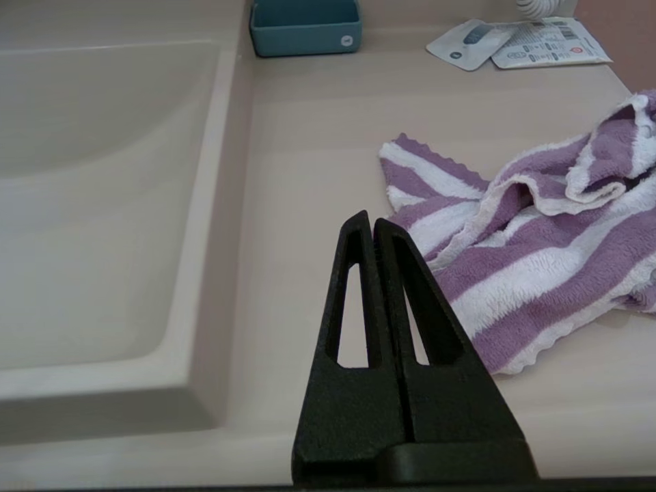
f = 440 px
Input: How far apart are the spot at pixel (x=639, y=262) and the spot at pixel (x=271, y=364) in real space, point to point?
Output: 8 inches
Input: dist the spot at pixel (x=639, y=392) to the spot at pixel (x=463, y=203)?
Output: 6 inches
Input: dist the spot at pixel (x=582, y=380) to the spot at pixel (x=190, y=465)?
Output: 9 inches
Input: Does the spot at pixel (x=463, y=203) or the spot at pixel (x=190, y=465) sit farther from the camera?
Output: the spot at pixel (x=463, y=203)
Input: I'd like the distance from the camera to the spot at pixel (x=290, y=406).
Output: 10 inches
